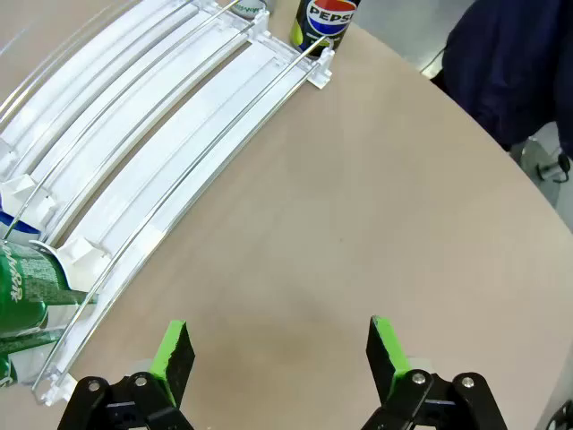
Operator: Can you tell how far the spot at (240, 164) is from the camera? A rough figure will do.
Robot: 267 mm
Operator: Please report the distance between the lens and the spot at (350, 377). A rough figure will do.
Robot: 249 mm
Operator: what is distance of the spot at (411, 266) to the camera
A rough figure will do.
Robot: 277 mm
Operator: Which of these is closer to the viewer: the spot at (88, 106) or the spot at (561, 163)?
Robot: the spot at (88, 106)
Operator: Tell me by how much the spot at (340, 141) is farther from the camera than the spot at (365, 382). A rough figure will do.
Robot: 38 mm
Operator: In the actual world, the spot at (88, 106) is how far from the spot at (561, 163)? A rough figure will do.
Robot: 1317 mm
